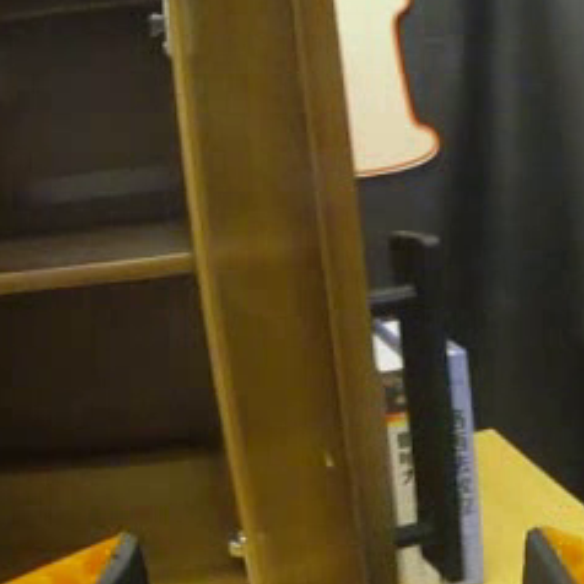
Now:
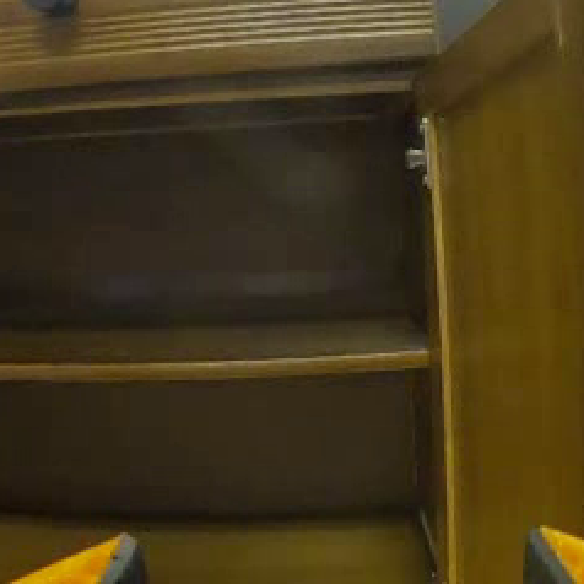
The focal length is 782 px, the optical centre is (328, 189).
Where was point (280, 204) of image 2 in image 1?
[58, 107]
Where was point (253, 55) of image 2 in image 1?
out of view
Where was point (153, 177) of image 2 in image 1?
out of view
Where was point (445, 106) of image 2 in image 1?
out of view
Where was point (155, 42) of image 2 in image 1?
out of view
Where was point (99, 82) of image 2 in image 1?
out of view
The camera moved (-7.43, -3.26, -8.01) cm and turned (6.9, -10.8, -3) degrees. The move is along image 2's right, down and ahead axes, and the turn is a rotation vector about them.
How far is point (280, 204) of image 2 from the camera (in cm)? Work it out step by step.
In image 1: (58, 107)
Lens distortion: too large to triangulate
Depth by eye ≈ 93.4 cm
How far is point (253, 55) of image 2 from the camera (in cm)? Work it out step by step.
In image 1: out of view, so can't triangulate
Depth by eye ≈ 56.5 cm
